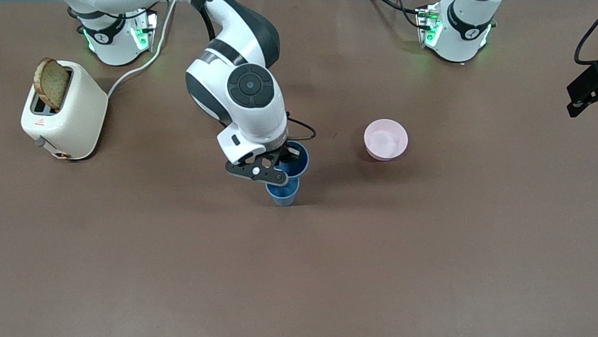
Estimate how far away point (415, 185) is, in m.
1.136
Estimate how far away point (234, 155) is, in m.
0.746
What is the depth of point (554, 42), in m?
1.303
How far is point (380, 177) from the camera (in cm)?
115.1
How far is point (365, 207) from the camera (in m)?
1.118
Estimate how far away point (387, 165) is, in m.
1.162
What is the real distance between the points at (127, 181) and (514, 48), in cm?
123.8
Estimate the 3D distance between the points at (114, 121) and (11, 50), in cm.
44.8
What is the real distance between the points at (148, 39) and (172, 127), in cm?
33.5
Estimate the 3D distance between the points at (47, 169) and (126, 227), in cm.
30.2
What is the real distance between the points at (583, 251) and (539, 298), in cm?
18.3
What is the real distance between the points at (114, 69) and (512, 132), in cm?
120.7
